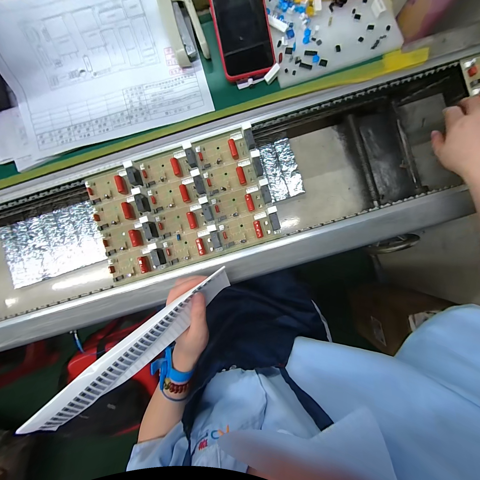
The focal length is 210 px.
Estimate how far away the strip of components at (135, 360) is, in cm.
23.8
